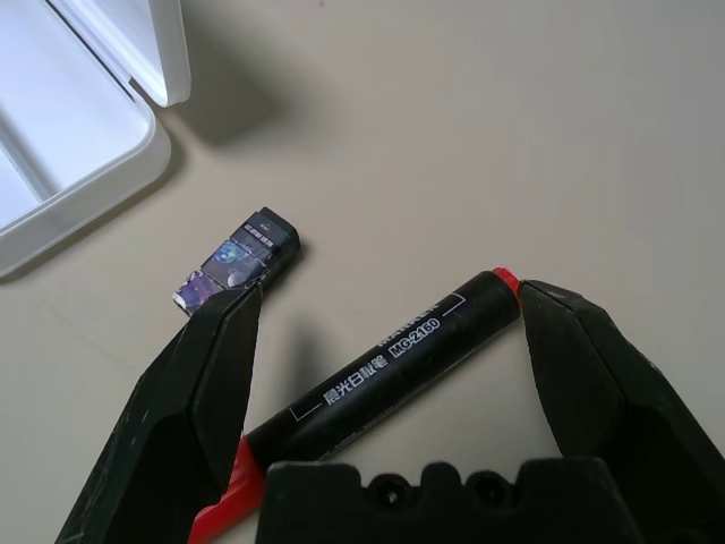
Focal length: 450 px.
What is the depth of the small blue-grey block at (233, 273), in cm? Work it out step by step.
Physical size ≈ 4.1 cm
Edge pixels: (192, 313), (287, 222)
Apparent size = √((287 - 192)² + (313 - 222)²) = 132 px
Depth = focal length · physical size / apparent size = 450 · 4.1 / 132 = 14.0 cm
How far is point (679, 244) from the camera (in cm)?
15.4
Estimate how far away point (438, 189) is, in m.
0.163
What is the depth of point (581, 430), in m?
0.088
